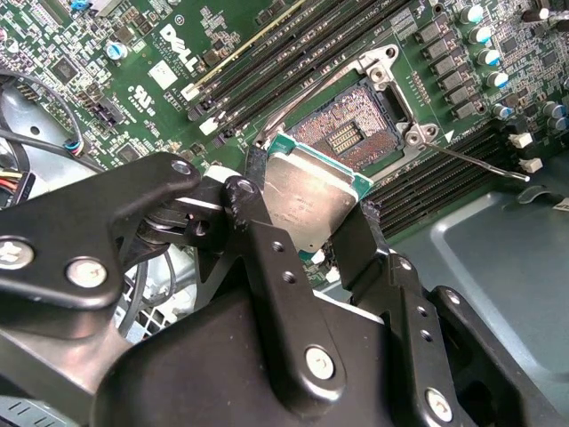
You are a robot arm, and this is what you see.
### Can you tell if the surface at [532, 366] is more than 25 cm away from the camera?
no

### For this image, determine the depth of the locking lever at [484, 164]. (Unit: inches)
roughly 8.9 in

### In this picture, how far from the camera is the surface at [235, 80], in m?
roughly 0.204 m

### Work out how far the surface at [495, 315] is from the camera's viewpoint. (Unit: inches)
roughly 7.1 in

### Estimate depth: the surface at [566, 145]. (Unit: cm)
roughly 22.7 cm

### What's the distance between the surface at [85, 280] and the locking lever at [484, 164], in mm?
roughly 238 mm

